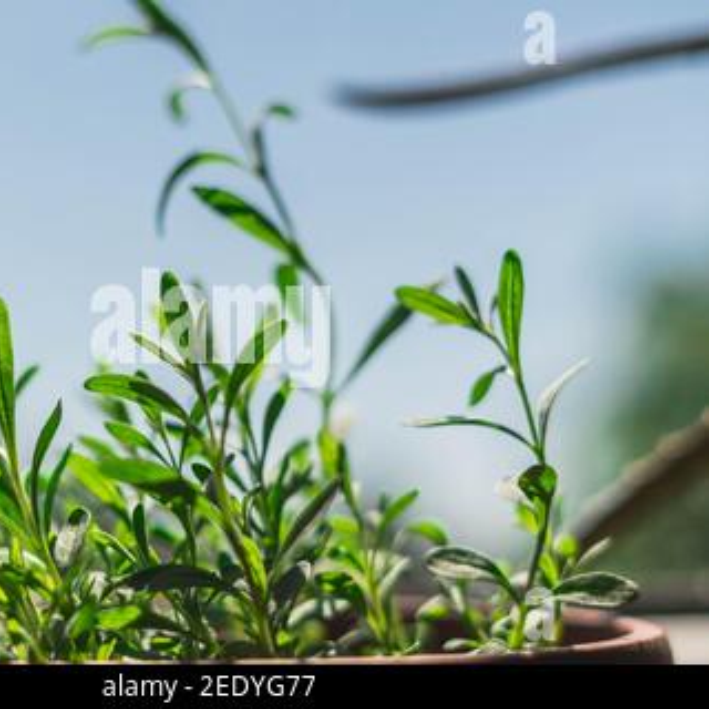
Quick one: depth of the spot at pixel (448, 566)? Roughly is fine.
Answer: 449 millimetres
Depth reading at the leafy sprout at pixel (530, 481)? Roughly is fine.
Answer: 436 millimetres
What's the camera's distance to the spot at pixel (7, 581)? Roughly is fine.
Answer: 440 millimetres
